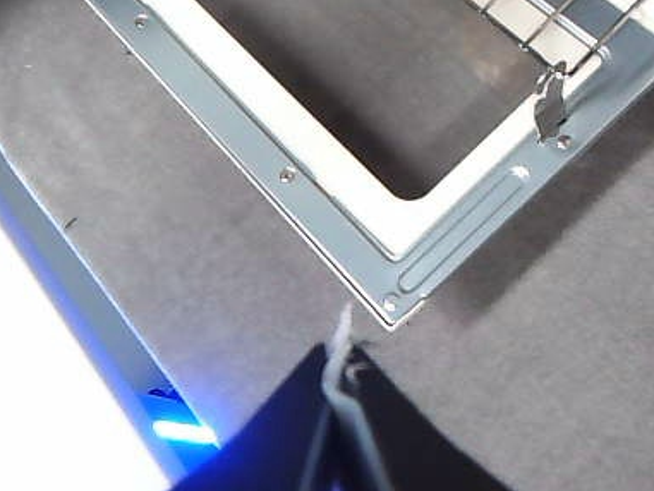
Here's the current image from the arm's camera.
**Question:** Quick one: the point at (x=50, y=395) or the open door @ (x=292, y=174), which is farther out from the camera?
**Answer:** The point at (x=50, y=395), it's more distant.

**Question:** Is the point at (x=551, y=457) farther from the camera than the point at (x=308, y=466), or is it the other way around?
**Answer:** It's the point at (x=551, y=457).

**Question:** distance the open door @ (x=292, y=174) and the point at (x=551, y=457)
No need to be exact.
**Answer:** I get 170 mm.

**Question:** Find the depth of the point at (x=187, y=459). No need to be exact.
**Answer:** Roughly 393 mm.

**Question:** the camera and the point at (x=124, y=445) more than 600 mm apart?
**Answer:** No.

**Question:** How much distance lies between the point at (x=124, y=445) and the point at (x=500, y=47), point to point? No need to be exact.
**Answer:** I'd say 277 mm.

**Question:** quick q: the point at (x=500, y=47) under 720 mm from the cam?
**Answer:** Yes.

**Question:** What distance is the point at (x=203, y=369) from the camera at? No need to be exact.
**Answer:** 397 mm or so.

